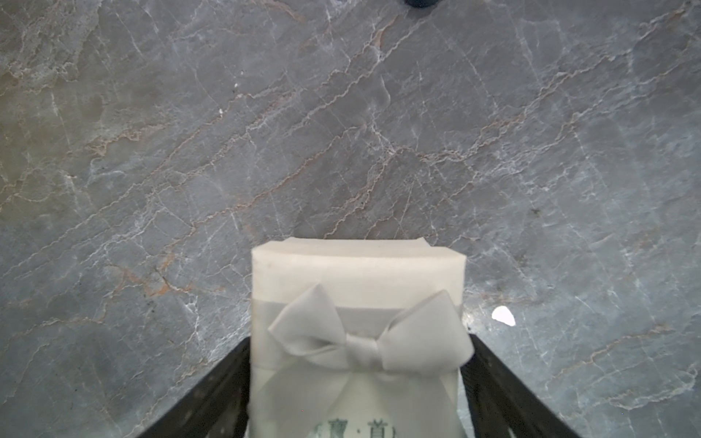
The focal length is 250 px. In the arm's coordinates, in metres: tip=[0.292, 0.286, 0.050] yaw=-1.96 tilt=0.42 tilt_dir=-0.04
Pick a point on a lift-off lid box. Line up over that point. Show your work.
Lift-off lid box: pixel (357, 273)
Going straight down, the gripper lands at: (355, 354)
Gap right in the image ≈ 0.003 m
Gap up in the image ≈ 0.033 m
Image right, in the arm's axes = (cos(yaw), sin(yaw)) = (cos(-1.96), sin(-1.96)) = (-0.379, -0.925)
Image up, in the arm's axes = (-sin(yaw), cos(yaw)) = (0.925, -0.379)
Move = gap right × image right + gap up × image up = 0.003 × (-0.379, -0.925) + 0.033 × (0.925, -0.379) = (0.029, -0.015) m
Goal = tip + move = (0.292, 0.286) + (0.029, -0.015) = (0.321, 0.271) m
Distance to move = √(0.029² + (-0.015)²) = 0.033 m
Lined up to begin with (within 0.02 m)? 0.033 ≥ 0.02, so no
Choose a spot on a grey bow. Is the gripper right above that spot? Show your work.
Grey bow: pixel (370, 341)
Going straight down, the gripper lands at: (355, 354)
Gap right in the image ≈ 0.007 m
Gap up in the image ≈ 0.014 m
Image right, in the arm's axes = (cos(yaw), sin(yaw)) = (cos(-1.96), sin(-1.96)) = (-0.379, -0.925)
Image up, in the arm's axes = (-sin(yaw), cos(yaw)) = (0.925, -0.379)
Move = gap right × image right + gap up × image up = 0.007 × (-0.379, -0.925) + 0.014 × (0.925, -0.379) = (0.010, -0.012) m
Goal = tip + move = (0.292, 0.286) + (0.010, -0.012) = (0.302, 0.274) m
Distance to move = √(0.010² + (-0.012)²) = 0.016 m
Lined up (within 0.02 m)? 0.016 < 0.02, so yes
